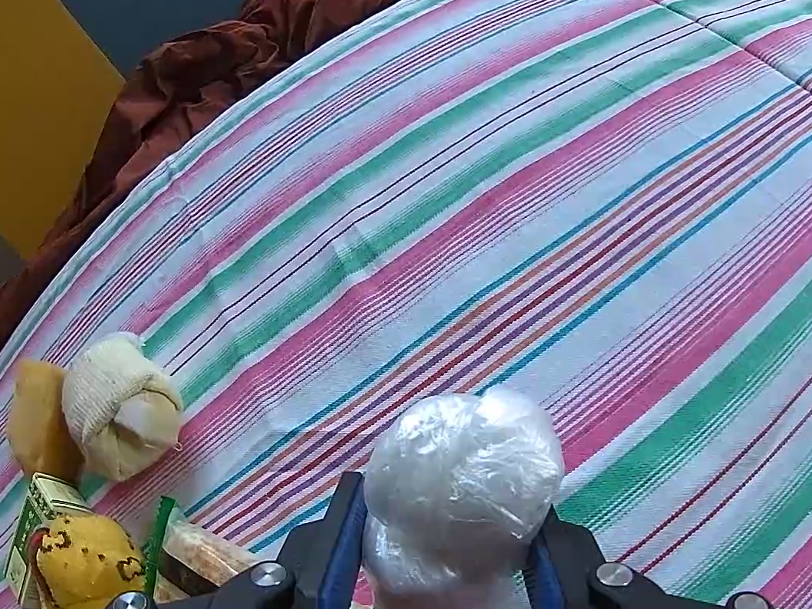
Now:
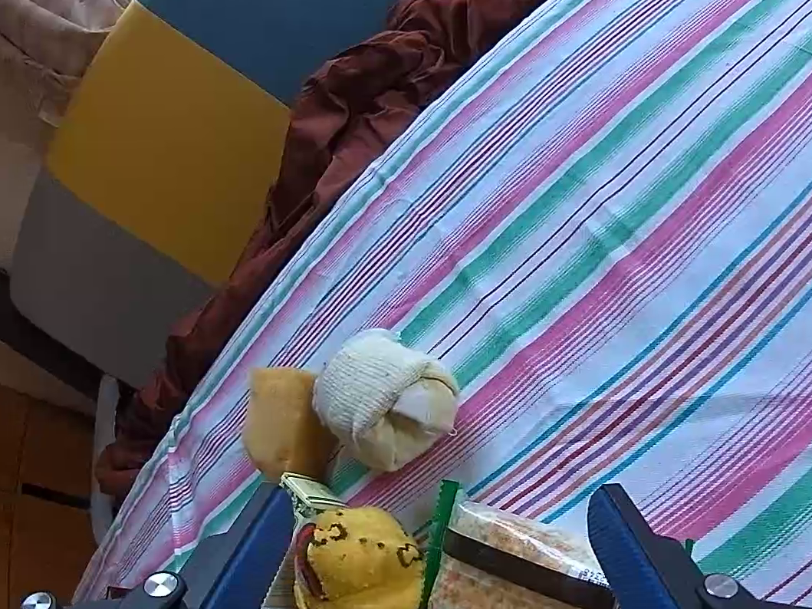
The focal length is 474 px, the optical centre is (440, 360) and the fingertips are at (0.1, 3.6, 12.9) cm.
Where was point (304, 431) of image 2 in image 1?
[55, 431]
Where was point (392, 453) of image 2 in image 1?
[116, 464]
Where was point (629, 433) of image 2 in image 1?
[336, 468]
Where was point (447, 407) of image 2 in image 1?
[166, 422]
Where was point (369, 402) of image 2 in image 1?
[95, 409]
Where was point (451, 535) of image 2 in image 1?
[163, 554]
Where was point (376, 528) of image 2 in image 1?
[99, 539]
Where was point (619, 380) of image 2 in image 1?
[333, 411]
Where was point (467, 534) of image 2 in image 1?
[174, 554]
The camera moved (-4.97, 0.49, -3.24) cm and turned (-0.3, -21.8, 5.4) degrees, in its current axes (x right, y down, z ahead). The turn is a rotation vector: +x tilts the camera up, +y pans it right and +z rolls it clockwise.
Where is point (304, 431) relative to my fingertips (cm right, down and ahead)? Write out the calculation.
Match in image 1: (55, 431)
Lens distortion: too large to triangulate
Depth ≈ 25.4 cm
Right of the camera ≈ -7.6 cm
Down from the camera ≈ 4.0 cm
Offset = (right, down, depth) - fingertips = (-7.6, 4.0, 25.4) - (0.1, 3.6, 12.9) = (-7.7, 0.4, 12.5) cm
Would closing now pinch that exact spot? no
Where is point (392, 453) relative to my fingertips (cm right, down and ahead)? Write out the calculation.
Match in image 1: (116, 464)
Lens distortion: too large to triangulate
Depth ≈ 20.5 cm
Right of the camera = (x - centre x) × depth / focal length = (392 - 440) × 20.5 / 474 = -2.1 cm
Down from the camera = (y - centre y) × depth / focal length = (453 - 360) × 20.5 / 474 = 4.0 cm
Offset = (right, down, depth) - fingertips = (-2.1, 4.0, 20.5) - (0.1, 3.6, 12.9) = (-2.2, 0.4, 7.6) cm
Would closing now pinch that exact spot? no
